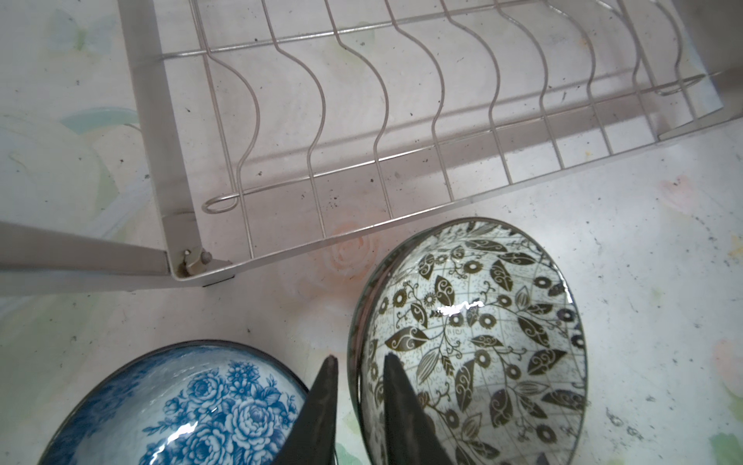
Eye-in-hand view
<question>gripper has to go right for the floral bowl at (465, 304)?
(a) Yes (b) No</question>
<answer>a</answer>
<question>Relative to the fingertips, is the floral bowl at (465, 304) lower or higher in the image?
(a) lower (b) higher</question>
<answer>b</answer>
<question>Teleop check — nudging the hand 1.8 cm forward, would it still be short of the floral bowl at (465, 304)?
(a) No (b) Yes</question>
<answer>b</answer>
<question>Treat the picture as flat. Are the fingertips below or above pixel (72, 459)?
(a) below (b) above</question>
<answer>b</answer>
